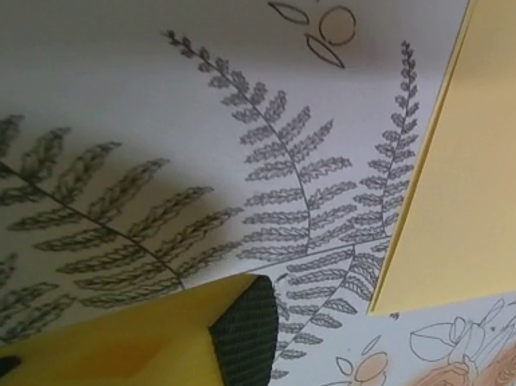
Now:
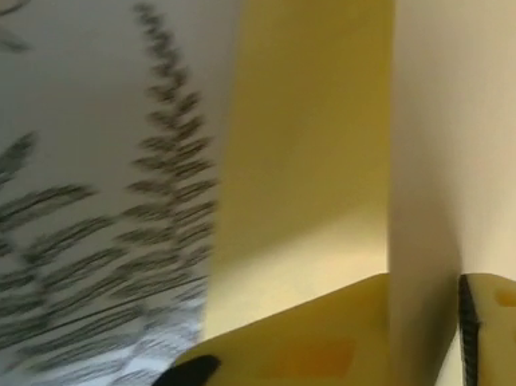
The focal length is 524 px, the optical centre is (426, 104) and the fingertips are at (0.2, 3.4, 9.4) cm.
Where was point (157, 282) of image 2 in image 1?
[366, 234]
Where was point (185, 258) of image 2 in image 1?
[384, 219]
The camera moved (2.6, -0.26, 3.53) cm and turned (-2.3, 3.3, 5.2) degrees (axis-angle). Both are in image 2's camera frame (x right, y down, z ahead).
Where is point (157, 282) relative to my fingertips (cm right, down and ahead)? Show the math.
In image 1: (366, 234)
Lens distortion: small
Corrected for the turn = (366, 234) rotated by (2.3, -3.3, -5.2) degrees = (347, 219)
Disparity in x = 347 - 157 = 190 px
Pixels from centre = 347 - 426 = -79 px
Depth = (focal length * move right - pixels from centre * move ahead) / disparity = (524 * 2.6 - (-79) * 3.53) / 190 = (1362.4 - (-278.87)) / 190 = 1641.27 / 190 = 8.6 cm
Right of the camera = (x - centre x) * depth / focal length = (157 - 426) * 8.6 / 524 = -4.4 cm
Down from the camera = (y - centre y) * depth / focal length = (282 - 104) * 8.6 / 524 = 2.9 cm
Offset = (right, down, depth) - fingertips = (-4.4, 2.9, 8.6) - (0.2, 3.4, 9.4) = (-4.6, -0.5, -0.8) cm
Is that point where the fingertips would close? maybe
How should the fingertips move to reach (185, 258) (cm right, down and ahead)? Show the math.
In image 1: (384, 219)
Lens distortion: small
Corrected for the turn = (384, 219) rotated by (2.3, -3.3, -5.2) degrees = (364, 202)
Disparity in x = 364 - 185 = 179 px
Pixels from centre = 364 - 426 = -62 px
Depth = (focal length * move right - pixels from centre * move ahead) / disparity = (524 * 2.6 - (-62) * 3.53) / 179 = (1362.4 - (-218.86)) / 179 = 1581.26 / 179 = 8.8 cm
Right of the camera = (x - centre x) * depth / focal length = (185 - 426) * 8.8 / 524 = -4.0 cm
Down from the camera = (y - centre y) * depth / focal length = (258 - 104) * 8.8 / 524 = 2.6 cm
Offset = (right, down, depth) - fingertips = (-4.0, 2.6, 8.8) - (0.2, 3.4, 9.4) = (-4.2, -0.8, -0.6) cm
Is that point where the fingertips would close? maybe
